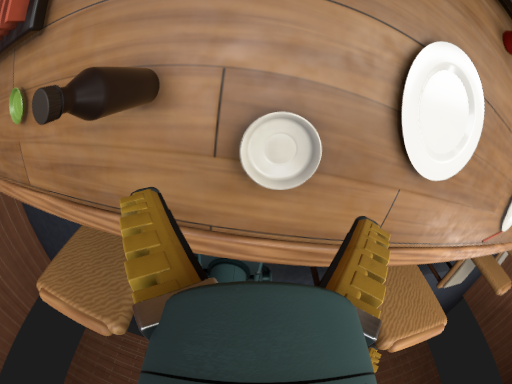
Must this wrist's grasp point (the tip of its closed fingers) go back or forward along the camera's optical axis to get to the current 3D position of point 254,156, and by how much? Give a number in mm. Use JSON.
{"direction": "forward", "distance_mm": 165}

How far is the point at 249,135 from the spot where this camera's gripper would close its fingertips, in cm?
17.0

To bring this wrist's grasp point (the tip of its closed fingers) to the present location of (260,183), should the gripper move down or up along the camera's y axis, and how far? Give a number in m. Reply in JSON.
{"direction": "up", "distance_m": 0.031}

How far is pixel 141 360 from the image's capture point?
2484 mm

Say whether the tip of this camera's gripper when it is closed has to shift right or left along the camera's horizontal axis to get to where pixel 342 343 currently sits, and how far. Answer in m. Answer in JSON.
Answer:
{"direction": "right", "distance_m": 0.017}

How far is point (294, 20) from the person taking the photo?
0.195 metres

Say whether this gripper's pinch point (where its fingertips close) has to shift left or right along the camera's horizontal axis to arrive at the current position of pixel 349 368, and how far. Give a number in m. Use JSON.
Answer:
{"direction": "right", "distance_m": 0.017}

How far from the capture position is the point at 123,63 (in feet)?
0.710

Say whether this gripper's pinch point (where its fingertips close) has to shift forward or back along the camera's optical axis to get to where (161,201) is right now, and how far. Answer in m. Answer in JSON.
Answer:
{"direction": "back", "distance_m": 0.020}

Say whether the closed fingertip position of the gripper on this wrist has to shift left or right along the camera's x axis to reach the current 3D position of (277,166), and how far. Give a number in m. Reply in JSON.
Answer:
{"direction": "right", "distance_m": 0.030}

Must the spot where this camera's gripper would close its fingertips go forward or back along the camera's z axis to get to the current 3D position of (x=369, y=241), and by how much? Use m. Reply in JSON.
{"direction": "back", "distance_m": 0.029}

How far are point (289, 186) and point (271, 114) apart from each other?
10.5 centimetres

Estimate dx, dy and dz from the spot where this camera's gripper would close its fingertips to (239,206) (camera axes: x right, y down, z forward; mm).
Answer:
(-29, 5, 219)

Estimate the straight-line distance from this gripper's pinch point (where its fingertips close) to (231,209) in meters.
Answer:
0.226

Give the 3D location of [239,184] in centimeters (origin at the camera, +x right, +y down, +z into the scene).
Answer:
(-2.6, -1.2, 31.5)

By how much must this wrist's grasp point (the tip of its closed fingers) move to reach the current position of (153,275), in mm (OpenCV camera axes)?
(-35, 8, -60)

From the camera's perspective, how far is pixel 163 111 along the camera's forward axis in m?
0.258

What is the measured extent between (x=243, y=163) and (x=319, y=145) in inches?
4.11

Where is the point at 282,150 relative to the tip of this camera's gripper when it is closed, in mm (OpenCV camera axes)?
(36, -77, 163)

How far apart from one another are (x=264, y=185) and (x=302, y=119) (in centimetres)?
10.5
